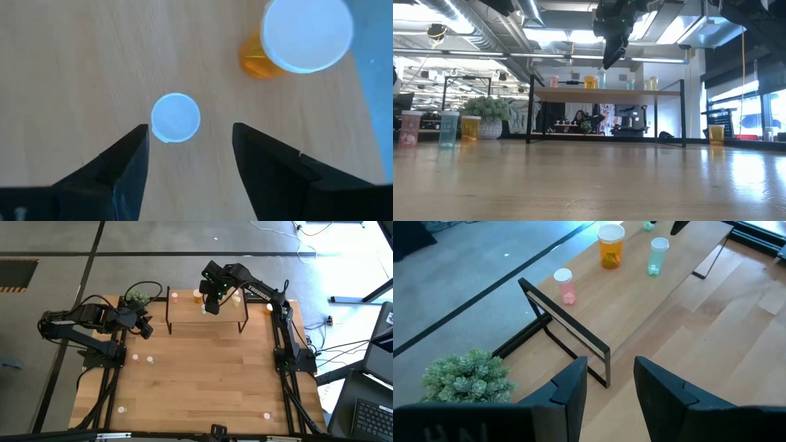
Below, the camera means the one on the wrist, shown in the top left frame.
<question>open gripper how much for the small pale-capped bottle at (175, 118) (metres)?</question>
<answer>0.025 m</answer>
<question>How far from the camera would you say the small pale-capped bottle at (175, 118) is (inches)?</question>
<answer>4.8 in</answer>
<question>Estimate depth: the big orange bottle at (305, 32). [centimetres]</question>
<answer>11.5 cm</answer>
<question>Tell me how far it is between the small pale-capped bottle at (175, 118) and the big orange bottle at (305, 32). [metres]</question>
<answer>0.077 m</answer>
